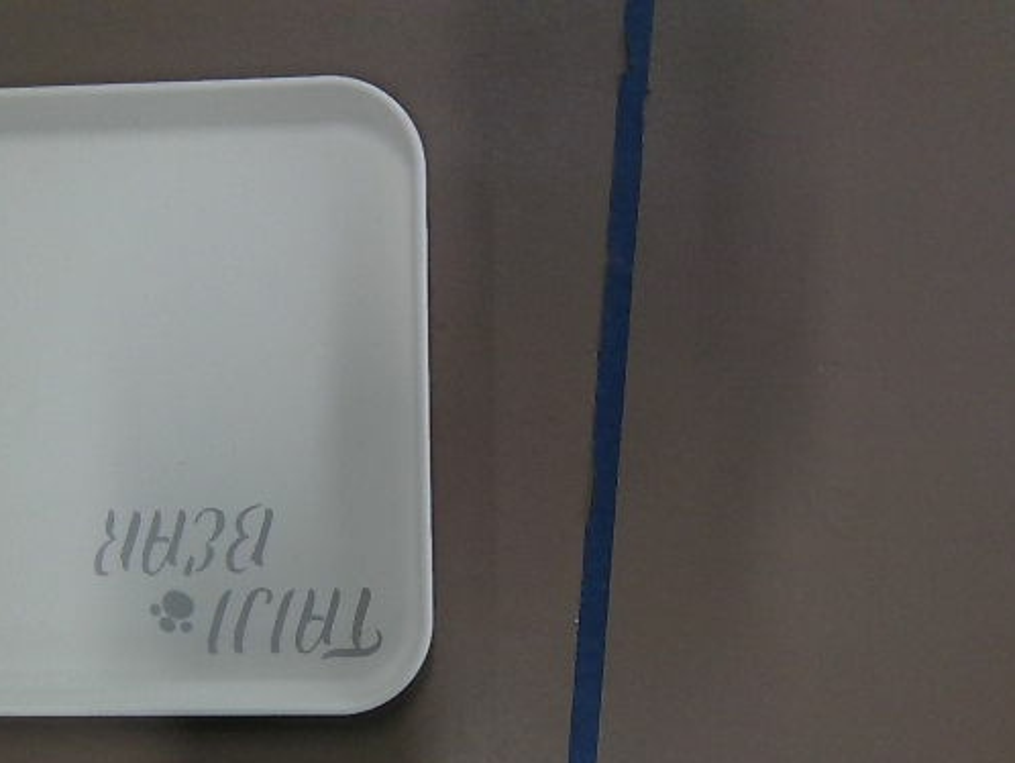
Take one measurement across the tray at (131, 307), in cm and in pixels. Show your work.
Physical size ~ 22.5 cm
Edge pixels: (131, 86), (131, 713)
Size in pixels = 713 - 86 = 627 px
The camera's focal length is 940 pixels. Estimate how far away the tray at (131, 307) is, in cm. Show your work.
Depth = focal length * physical size / size in pixels = 940 * 22.5 / 627 = 33.7 cm
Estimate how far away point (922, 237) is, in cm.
33.1
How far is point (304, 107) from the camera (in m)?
0.336
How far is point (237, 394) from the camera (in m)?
0.340
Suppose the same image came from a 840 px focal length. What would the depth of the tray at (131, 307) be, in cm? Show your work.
Depth = focal length * physical size / size in pixels = 840 * 22.5 / 627 = 30.1 cm
